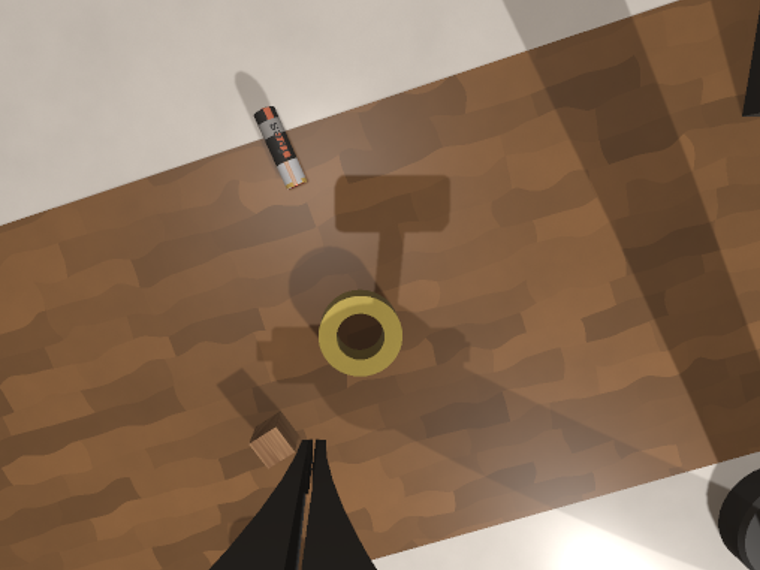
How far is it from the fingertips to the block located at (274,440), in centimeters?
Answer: The block located at (274,440) is 16.5 cm away.
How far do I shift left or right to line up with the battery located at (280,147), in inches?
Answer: My estimate is 1.1 in left.
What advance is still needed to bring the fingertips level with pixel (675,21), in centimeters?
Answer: Pixel (675,21) is 16.0 cm ahead.
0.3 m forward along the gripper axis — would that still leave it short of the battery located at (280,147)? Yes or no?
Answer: No
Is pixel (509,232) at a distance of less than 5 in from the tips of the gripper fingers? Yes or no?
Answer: No
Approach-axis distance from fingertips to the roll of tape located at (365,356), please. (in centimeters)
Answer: About 14.6 cm, forward only.
